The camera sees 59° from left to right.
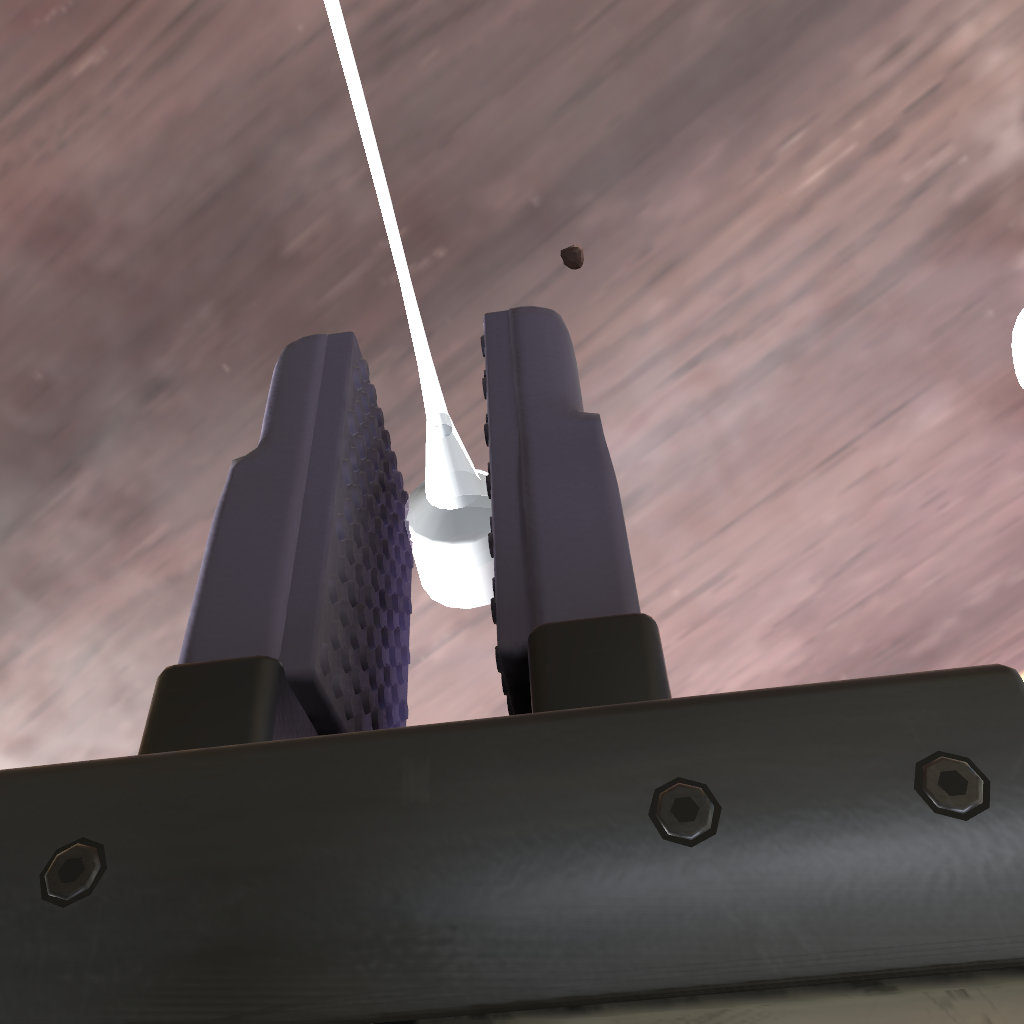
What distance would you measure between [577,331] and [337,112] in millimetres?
77

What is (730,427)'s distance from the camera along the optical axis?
236mm

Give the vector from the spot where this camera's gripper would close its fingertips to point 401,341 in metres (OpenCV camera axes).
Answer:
(-0.018, -0.031, 0.099)

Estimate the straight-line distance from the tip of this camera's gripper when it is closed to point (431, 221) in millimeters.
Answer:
109

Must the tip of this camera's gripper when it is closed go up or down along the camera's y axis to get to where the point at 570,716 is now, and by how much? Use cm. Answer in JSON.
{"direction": "down", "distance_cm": 2.7}

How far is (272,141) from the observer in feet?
0.710

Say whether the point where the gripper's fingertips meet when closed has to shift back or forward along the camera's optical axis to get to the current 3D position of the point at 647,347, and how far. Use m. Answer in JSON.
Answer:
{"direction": "forward", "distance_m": 0.100}

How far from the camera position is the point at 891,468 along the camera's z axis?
23.9 centimetres

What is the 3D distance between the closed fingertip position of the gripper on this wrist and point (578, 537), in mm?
48

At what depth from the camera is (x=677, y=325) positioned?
22.9cm

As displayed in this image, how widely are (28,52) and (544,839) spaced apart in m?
0.228

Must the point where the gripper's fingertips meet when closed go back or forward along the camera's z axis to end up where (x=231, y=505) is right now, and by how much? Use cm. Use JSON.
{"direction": "back", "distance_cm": 3.4}

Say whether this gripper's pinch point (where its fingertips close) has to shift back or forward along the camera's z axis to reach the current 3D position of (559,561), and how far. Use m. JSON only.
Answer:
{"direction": "back", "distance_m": 0.045}

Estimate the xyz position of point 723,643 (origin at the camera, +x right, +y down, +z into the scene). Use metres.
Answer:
(0.059, 0.037, 0.254)

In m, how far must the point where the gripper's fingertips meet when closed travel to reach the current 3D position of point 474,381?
0.105

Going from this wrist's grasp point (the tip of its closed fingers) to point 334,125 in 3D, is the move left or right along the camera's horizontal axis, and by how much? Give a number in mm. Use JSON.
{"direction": "left", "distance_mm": 32}

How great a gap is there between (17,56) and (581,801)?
0.229m

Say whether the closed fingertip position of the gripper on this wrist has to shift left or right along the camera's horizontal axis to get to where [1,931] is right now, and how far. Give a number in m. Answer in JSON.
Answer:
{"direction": "left", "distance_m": 0.025}

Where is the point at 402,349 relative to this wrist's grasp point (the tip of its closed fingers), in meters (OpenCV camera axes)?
(-0.018, -0.029, 0.100)

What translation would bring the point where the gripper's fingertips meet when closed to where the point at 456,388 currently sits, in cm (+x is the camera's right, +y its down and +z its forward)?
(-0.5, -2.0, 10.3)
